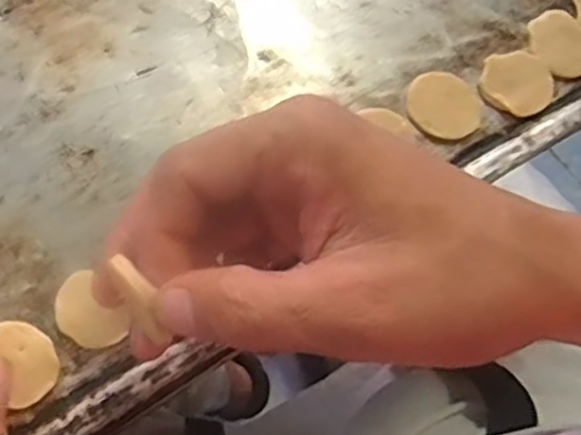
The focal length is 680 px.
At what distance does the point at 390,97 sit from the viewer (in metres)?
0.319

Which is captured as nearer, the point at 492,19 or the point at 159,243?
the point at 159,243

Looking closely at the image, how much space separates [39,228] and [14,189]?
2.1 cm

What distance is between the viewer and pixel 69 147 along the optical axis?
0.284 metres

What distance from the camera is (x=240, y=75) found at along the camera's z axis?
305 millimetres

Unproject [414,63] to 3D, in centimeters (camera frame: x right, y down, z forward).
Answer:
(5.5, -7.2, 32.7)

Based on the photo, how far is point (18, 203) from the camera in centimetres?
27.4

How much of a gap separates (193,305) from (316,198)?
48 mm

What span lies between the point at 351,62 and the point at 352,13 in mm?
28

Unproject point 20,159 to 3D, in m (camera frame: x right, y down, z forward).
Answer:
(-0.117, -0.024, 0.279)

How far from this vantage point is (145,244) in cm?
21.8

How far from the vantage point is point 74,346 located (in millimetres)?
262

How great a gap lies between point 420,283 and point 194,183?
70 millimetres

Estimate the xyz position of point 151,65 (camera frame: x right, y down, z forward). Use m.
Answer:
(-0.063, -0.069, 0.300)

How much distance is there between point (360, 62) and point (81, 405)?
0.191 meters

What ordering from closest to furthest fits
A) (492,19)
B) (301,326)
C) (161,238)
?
(301,326) → (161,238) → (492,19)

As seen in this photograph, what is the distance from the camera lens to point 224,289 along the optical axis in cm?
19.9

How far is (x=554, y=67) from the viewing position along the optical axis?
0.338 m

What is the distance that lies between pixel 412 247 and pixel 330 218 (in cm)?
2.4

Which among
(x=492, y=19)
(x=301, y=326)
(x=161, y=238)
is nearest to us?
(x=301, y=326)

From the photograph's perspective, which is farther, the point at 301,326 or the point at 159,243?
the point at 159,243

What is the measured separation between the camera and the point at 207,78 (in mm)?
303
